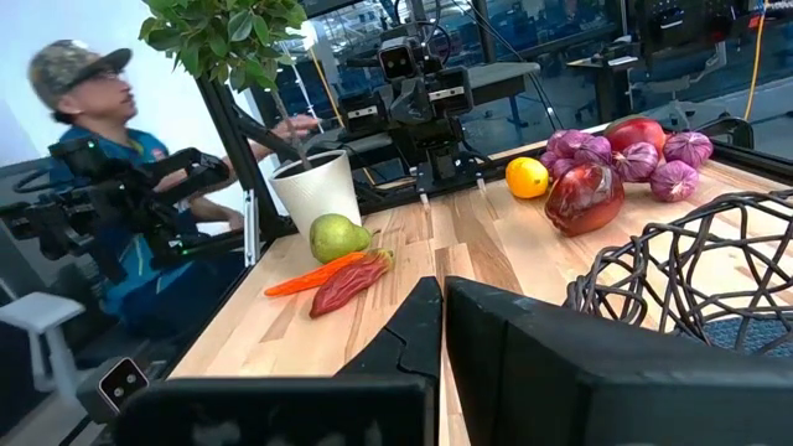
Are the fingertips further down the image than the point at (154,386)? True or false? False.
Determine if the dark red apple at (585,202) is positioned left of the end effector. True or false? False.
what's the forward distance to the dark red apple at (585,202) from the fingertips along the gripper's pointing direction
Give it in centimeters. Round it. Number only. 34
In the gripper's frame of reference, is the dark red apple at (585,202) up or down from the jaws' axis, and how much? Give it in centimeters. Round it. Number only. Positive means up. -8
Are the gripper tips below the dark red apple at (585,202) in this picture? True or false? True.
